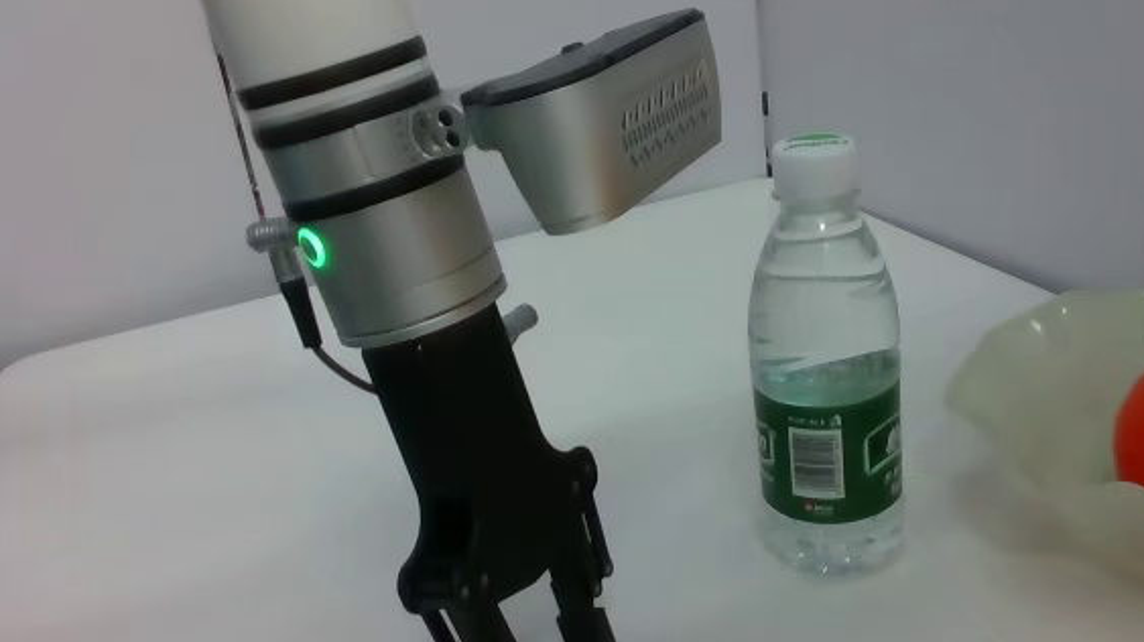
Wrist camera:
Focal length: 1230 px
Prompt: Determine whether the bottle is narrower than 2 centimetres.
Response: No

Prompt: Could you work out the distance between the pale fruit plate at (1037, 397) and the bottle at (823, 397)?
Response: Around 14.9 centimetres

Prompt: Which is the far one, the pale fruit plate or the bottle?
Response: The pale fruit plate

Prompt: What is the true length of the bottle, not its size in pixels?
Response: Around 18.0 centimetres

